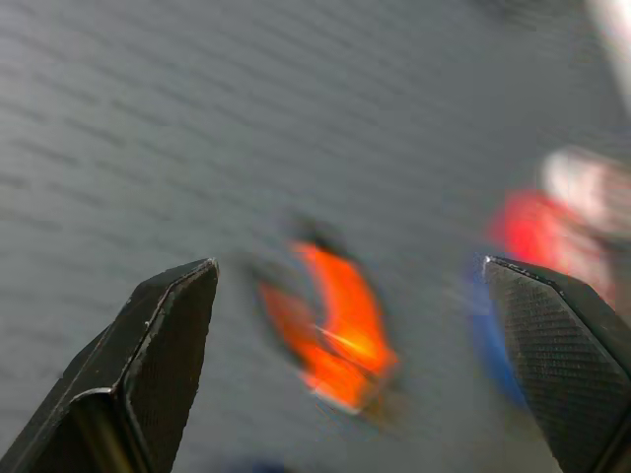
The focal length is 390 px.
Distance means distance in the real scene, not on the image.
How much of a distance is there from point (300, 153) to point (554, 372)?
0.237 metres

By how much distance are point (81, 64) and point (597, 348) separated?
10.68 inches

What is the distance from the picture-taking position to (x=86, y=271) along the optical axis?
212 mm

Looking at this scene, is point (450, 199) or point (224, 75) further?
point (450, 199)

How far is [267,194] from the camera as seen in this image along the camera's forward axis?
0.270 meters

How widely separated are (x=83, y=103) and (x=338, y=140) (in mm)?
173

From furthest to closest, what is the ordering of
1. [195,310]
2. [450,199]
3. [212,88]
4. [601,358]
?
1. [450,199]
2. [212,88]
3. [195,310]
4. [601,358]

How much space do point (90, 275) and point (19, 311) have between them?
3.6 centimetres

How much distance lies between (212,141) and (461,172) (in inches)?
9.39

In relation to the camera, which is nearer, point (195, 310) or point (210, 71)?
point (195, 310)

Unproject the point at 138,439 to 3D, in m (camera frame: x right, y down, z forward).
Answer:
(-0.029, 0.032, 0.063)

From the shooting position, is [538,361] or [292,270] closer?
[538,361]

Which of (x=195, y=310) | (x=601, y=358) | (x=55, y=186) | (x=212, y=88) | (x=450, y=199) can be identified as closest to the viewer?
(x=601, y=358)

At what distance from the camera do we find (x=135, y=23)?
0.241m

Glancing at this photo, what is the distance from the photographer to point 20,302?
0.197 m

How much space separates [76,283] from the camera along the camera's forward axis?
0.209 m

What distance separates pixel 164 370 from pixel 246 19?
278 mm

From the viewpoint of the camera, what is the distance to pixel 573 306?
7.2 cm

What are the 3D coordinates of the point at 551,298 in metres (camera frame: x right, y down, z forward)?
(0.047, 0.012, 0.077)

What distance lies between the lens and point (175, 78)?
9.80 inches

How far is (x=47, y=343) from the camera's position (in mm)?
200

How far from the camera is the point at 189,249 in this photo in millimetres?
239

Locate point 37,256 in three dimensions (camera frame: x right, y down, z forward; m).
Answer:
(-0.145, 0.009, 0.203)
